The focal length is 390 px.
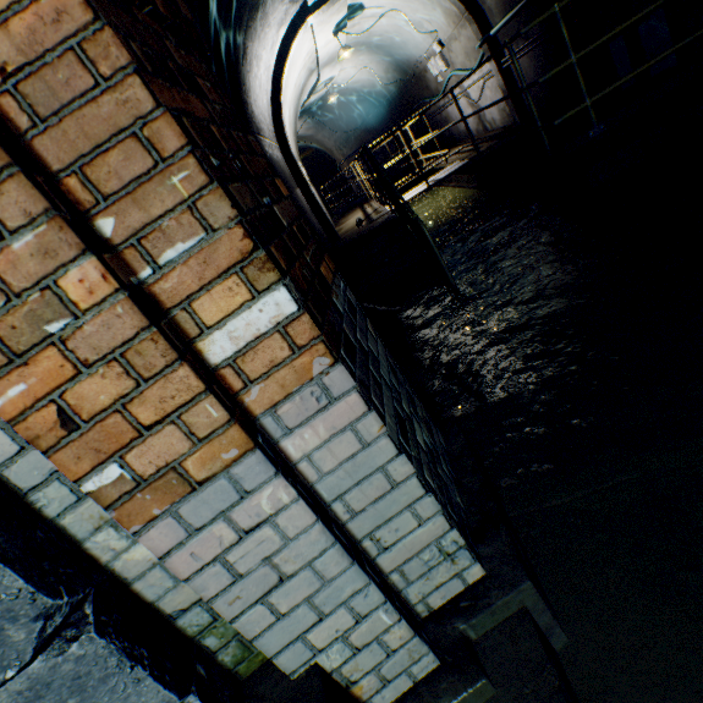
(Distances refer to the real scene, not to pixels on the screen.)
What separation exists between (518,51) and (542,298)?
5285 millimetres

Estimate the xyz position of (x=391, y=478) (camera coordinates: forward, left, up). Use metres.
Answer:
(1.27, -0.13, -0.41)

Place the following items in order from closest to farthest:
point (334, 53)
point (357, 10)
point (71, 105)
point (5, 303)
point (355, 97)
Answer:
point (5, 303)
point (71, 105)
point (357, 10)
point (334, 53)
point (355, 97)

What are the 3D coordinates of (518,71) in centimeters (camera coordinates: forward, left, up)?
(438, -187, 314)

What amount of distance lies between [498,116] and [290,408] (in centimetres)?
1015

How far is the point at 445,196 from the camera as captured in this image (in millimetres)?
11015

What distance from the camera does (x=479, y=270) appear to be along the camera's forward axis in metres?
5.45

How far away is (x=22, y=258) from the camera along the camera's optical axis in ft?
2.41

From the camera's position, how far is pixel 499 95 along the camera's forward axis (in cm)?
830

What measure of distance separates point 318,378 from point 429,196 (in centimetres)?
1316

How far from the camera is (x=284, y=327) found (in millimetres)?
1055

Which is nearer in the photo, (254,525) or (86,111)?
(86,111)

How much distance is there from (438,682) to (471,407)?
73.5 inches

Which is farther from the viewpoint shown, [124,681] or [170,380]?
[124,681]

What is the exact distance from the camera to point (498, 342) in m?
3.52

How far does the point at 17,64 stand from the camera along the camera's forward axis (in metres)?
0.77

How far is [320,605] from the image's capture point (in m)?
1.13

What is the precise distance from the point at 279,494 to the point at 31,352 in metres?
0.64

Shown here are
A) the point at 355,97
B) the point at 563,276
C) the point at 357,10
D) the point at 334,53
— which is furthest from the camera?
the point at 355,97

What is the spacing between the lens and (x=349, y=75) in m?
12.9

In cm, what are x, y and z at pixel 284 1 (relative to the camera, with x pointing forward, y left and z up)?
(612, 109, 564)

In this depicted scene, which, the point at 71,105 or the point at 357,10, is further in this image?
the point at 357,10

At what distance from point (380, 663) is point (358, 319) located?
47.4 inches
